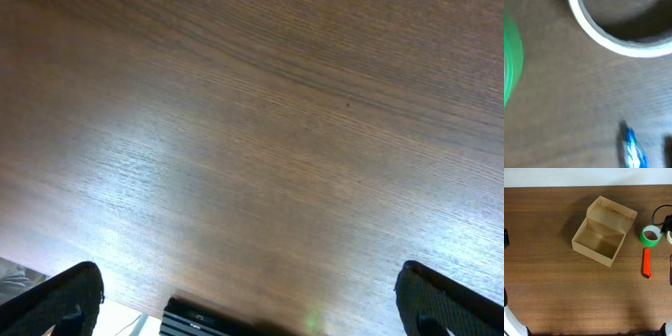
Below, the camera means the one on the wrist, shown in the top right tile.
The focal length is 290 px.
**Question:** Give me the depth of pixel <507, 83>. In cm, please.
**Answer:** 15.2 centimetres

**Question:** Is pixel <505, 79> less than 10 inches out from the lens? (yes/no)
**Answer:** Yes

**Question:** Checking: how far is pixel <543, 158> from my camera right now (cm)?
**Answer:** 22.1 centimetres

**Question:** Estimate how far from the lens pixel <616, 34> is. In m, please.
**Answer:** 0.203 metres

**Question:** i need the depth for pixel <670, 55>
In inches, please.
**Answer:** 8.3 inches

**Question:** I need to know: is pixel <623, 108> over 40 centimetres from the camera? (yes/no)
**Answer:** No

